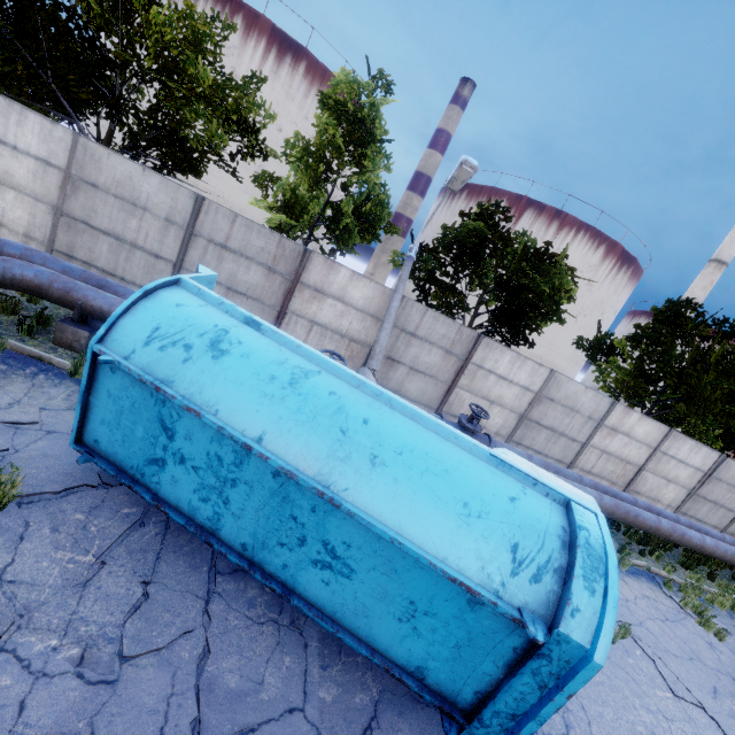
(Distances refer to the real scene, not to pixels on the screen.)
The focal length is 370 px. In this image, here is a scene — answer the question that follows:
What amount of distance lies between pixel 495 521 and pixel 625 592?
818cm

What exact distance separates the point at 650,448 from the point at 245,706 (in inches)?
621

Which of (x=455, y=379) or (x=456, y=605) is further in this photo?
(x=455, y=379)

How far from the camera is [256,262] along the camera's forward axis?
9.86 m

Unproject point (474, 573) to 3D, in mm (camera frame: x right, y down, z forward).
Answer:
(944, 1813, 3232)

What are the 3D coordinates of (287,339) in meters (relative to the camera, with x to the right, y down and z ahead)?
(-0.98, -0.35, 4.51)

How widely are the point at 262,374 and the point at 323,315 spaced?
6906mm

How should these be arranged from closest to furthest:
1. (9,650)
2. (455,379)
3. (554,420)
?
(9,650)
(455,379)
(554,420)

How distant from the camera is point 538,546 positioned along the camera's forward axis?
338 cm

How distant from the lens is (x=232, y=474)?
3.79 m

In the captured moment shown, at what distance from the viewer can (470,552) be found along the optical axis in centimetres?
329

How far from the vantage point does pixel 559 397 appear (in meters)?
12.6

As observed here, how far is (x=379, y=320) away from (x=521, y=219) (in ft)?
255

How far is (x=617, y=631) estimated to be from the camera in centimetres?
672

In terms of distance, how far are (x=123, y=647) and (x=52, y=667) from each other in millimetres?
494

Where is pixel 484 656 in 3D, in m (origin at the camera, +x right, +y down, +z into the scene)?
(1.06, 2.62, 3.33)

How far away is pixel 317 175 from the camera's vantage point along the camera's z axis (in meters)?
15.0

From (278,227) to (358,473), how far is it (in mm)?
14213

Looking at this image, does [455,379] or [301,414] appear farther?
[455,379]

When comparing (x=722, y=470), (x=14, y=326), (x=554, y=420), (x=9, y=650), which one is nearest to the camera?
(x=9, y=650)

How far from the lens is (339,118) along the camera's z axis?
1491 centimetres

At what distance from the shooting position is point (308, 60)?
202ft

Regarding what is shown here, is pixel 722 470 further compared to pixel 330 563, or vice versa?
pixel 722 470
